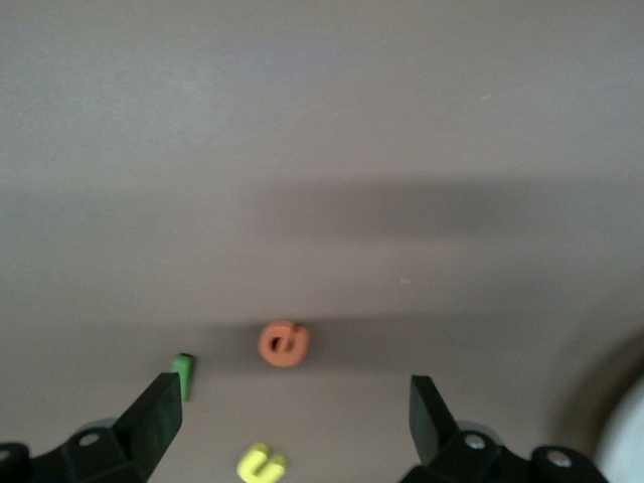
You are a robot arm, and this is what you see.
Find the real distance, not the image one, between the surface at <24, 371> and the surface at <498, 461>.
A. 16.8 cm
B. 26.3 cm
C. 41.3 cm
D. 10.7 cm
B. 26.3 cm
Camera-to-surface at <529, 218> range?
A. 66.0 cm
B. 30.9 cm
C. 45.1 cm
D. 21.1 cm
D. 21.1 cm
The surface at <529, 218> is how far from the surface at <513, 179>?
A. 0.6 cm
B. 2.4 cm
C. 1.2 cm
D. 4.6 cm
B. 2.4 cm
